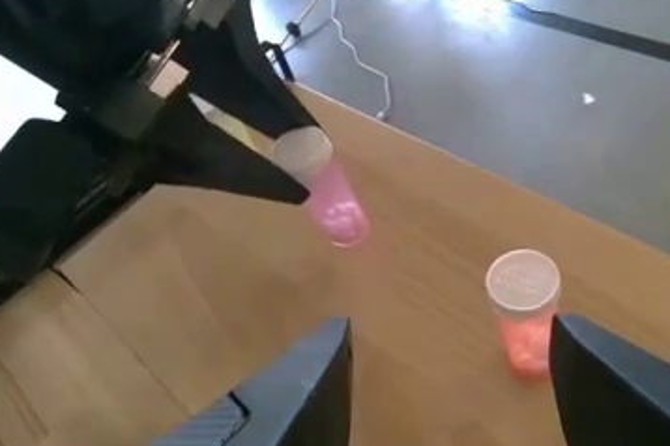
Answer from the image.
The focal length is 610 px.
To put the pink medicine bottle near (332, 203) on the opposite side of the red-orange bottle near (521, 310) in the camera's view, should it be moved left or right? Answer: Right.
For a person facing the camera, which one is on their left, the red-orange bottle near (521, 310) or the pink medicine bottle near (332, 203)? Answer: The red-orange bottle.
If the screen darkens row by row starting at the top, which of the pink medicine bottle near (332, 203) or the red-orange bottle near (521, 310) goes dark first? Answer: The pink medicine bottle.
